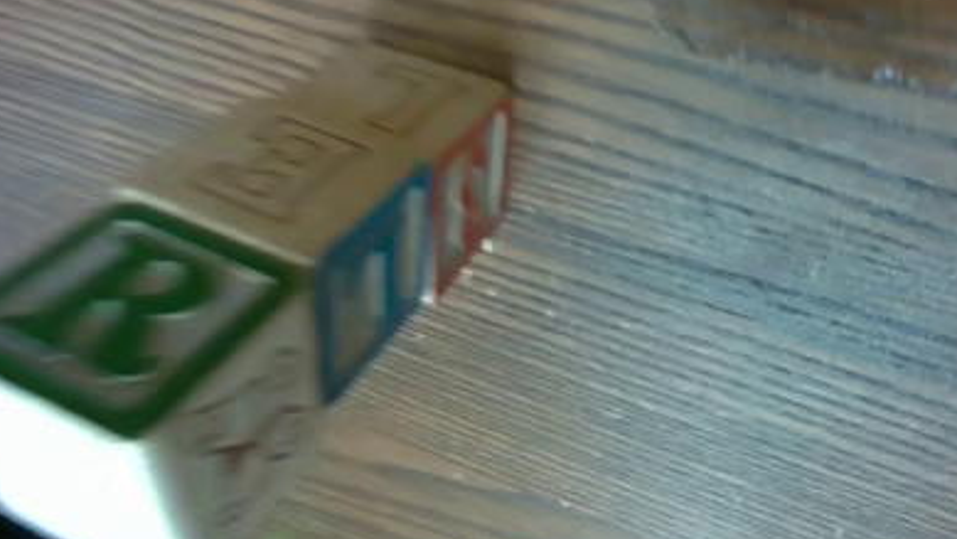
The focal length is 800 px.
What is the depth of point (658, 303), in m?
0.16
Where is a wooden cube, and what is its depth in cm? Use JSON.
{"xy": [116, 375], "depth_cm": 8.2}
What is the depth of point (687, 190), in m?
0.14
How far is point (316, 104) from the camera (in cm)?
12.3
